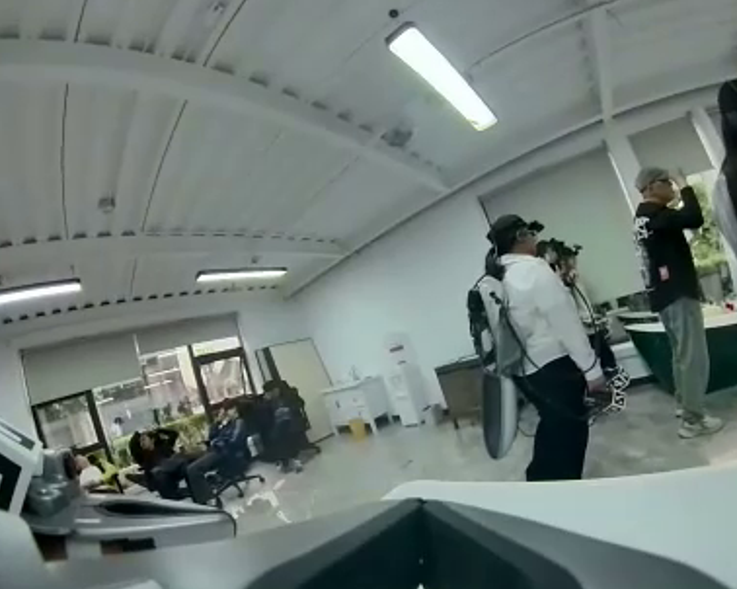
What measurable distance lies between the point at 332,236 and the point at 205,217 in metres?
1.749

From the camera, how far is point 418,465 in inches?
90.62

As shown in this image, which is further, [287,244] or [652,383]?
[287,244]

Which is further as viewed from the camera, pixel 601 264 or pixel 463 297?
pixel 463 297

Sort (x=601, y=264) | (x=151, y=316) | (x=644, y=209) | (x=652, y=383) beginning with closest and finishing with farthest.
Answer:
1. (x=644, y=209)
2. (x=652, y=383)
3. (x=601, y=264)
4. (x=151, y=316)

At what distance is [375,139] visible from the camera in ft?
7.897

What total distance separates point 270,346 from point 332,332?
1067 millimetres

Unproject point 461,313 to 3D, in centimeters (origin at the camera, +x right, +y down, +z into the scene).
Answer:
(111.0, 20.2, 344.7)

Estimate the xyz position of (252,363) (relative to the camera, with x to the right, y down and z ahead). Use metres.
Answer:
(-1.970, 1.095, 4.823)

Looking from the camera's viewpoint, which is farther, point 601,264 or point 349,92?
point 601,264

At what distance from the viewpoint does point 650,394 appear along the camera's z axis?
68.97 inches

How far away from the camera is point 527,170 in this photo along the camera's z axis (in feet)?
9.675

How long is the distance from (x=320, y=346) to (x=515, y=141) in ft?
13.557

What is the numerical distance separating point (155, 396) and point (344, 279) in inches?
136.34

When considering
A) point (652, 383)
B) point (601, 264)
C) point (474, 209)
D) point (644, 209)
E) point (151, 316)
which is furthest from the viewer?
point (151, 316)

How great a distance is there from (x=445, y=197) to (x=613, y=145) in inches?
77.54

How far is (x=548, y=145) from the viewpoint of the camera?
9.059ft

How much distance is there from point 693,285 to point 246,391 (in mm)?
5646

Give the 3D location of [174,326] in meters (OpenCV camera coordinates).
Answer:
(-3.177, 0.403, 4.552)

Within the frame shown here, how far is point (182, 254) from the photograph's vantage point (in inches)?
118.97

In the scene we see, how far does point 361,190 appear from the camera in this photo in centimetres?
331.0

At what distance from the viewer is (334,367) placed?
4915 mm

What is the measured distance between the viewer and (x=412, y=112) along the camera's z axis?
7.473 feet
